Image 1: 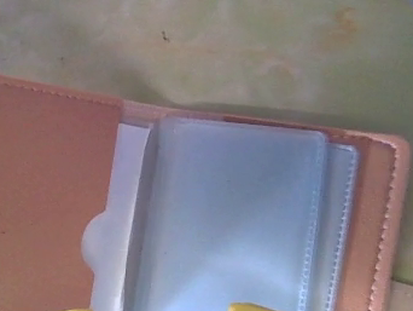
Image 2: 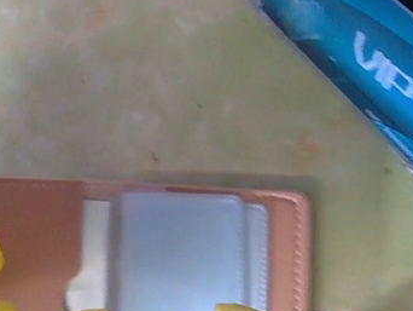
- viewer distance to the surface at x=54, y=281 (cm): 21
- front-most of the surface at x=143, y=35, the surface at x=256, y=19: surface at x=256, y=19
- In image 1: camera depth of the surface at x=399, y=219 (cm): 15
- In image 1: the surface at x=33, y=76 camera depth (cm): 21
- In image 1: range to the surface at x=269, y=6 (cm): 17
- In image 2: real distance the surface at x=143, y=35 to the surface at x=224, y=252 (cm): 10
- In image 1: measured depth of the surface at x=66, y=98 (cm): 16
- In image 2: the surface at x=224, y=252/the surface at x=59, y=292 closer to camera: surface at x=224, y=252
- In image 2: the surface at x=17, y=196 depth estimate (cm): 23
